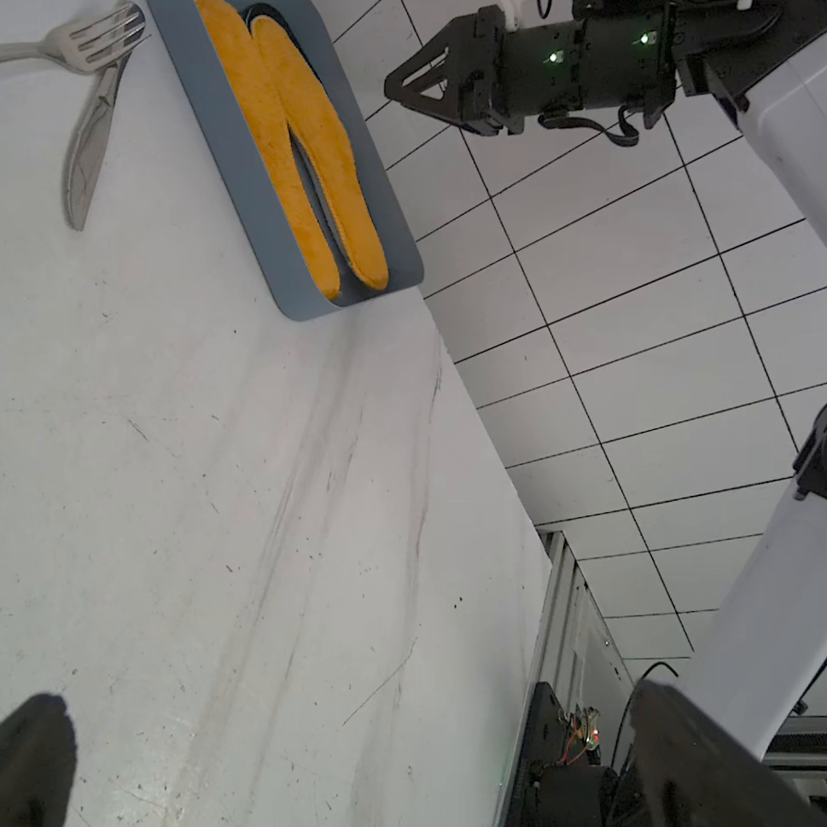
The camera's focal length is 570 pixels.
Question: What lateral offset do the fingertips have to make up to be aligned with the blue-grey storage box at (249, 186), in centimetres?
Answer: left by 5.9

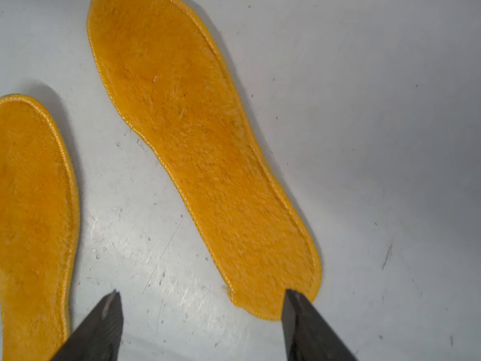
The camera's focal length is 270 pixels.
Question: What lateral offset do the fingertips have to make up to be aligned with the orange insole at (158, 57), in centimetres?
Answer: left by 3.2

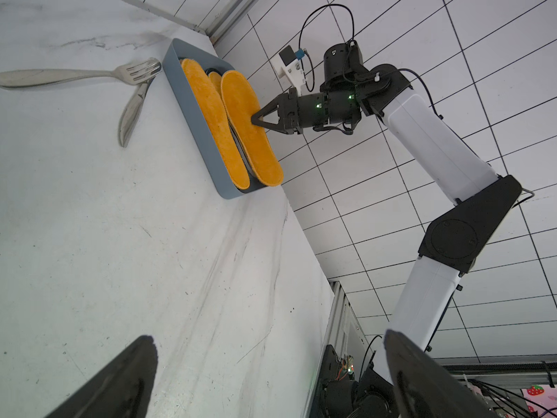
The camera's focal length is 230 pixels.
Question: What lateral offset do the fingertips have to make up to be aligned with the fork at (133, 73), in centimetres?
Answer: left by 18.9

